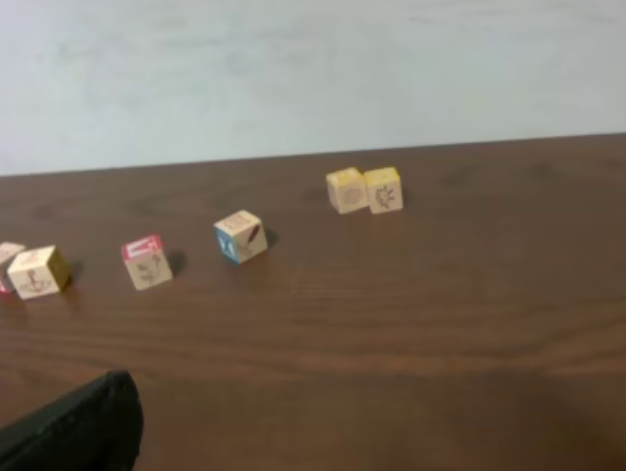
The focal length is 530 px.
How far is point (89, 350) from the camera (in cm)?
37.0
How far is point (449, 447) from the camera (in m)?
0.277
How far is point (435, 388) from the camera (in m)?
0.311
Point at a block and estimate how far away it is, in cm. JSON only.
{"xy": [238, 230], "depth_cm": 43.2}
